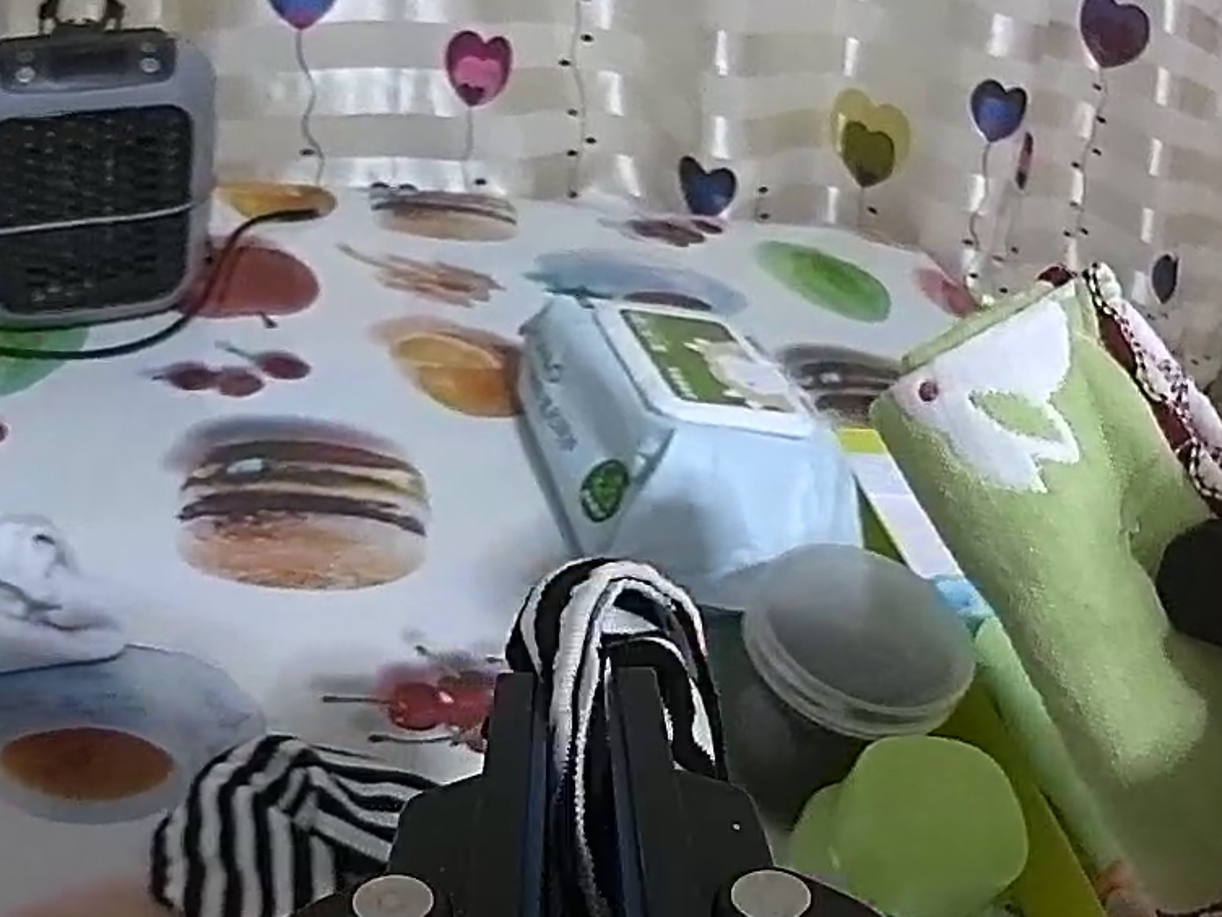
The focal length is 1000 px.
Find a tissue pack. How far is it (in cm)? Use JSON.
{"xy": [678, 447], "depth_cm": 32.3}
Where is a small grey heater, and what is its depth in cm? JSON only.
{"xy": [82, 126], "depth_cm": 36.1}
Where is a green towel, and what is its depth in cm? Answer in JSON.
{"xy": [1048, 433], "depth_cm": 14.7}
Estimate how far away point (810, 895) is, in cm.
7.7
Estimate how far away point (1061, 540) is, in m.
0.142
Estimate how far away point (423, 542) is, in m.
0.358
